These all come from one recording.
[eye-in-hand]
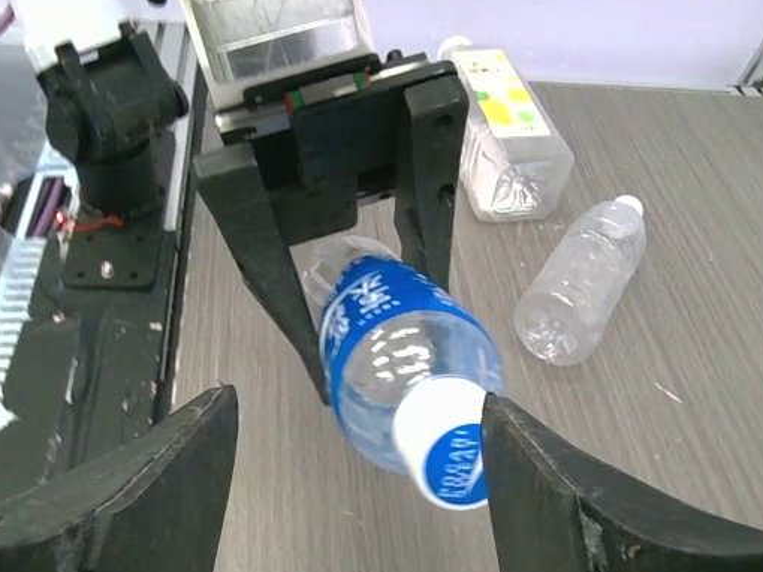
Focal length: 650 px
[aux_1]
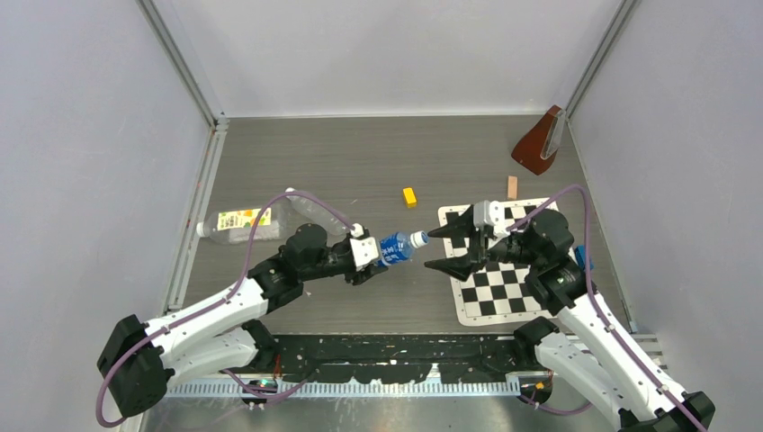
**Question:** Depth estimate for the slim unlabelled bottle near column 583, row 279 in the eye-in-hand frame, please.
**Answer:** The slim unlabelled bottle near column 583, row 279 in the eye-in-hand frame sits about 46.9 cm away.

